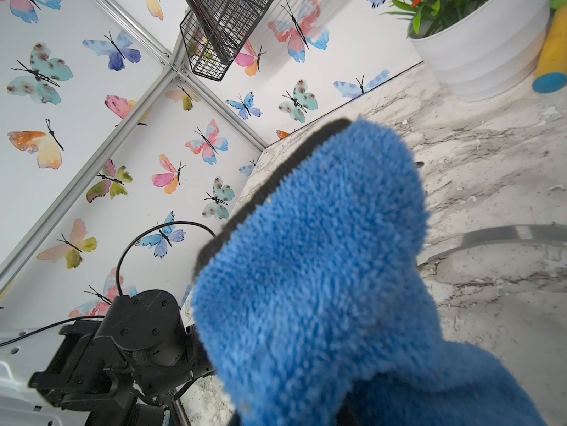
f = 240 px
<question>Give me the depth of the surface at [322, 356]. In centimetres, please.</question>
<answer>5.1</answer>
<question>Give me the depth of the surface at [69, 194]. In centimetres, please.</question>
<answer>60.3</answer>
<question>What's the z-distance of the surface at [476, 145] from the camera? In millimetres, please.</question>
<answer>287</answer>
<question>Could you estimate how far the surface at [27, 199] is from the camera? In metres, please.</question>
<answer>0.594</answer>
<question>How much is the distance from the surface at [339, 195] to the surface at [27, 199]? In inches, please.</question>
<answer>33.3</answer>
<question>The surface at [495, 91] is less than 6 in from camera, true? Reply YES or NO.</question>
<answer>NO.</answer>
